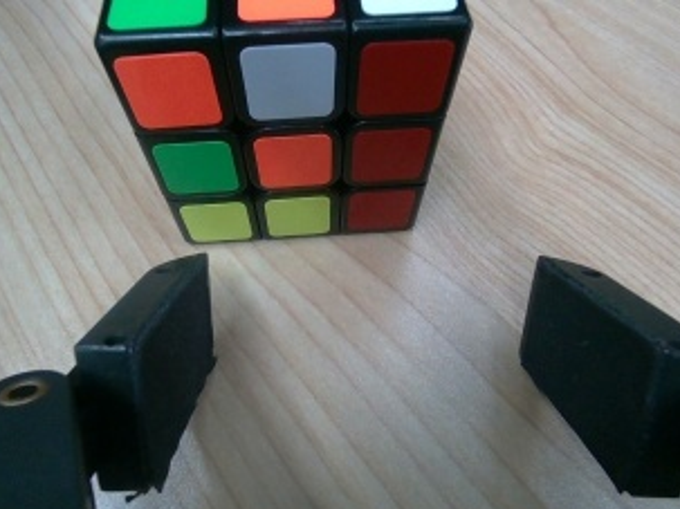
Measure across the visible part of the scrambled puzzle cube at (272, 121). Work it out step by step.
True size ≈ 4.9 cm
Opposite edges: (131, 121), (443, 121)
Size in the image = 443 - 131 = 312 px
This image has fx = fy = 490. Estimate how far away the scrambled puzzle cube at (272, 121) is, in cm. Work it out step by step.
Distance from the camera = focal length × true size / size in the image = 490 × 4.9 / 312 = 7.7 cm
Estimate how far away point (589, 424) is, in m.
0.074
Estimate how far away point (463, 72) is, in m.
0.148
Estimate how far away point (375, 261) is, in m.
0.116
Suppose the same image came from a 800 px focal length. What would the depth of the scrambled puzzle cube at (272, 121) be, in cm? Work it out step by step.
Distance from the camera = focal length × true size / size in the image = 800 × 4.9 / 312 = 12.6 cm
